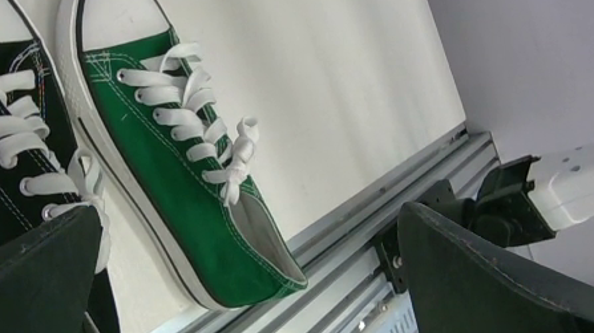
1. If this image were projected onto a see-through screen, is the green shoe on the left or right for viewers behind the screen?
right
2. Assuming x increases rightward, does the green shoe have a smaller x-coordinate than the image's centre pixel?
yes
